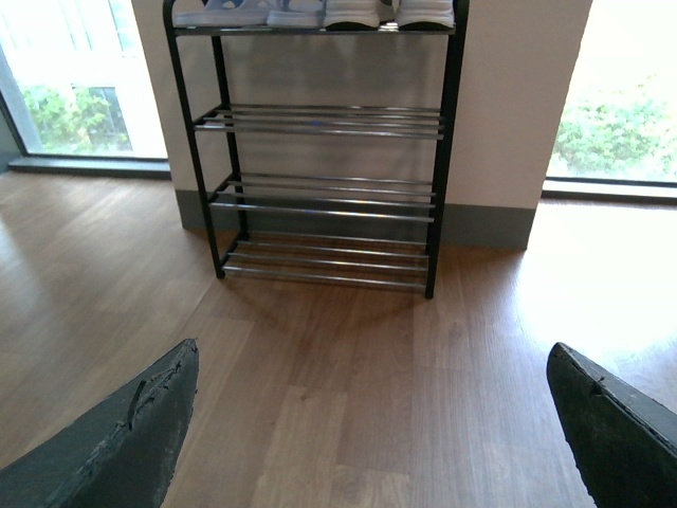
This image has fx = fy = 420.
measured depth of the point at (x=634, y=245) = 1.128 m
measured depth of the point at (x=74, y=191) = 1.432 m
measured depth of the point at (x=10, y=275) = 1.016 m
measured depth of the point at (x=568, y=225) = 1.221 m
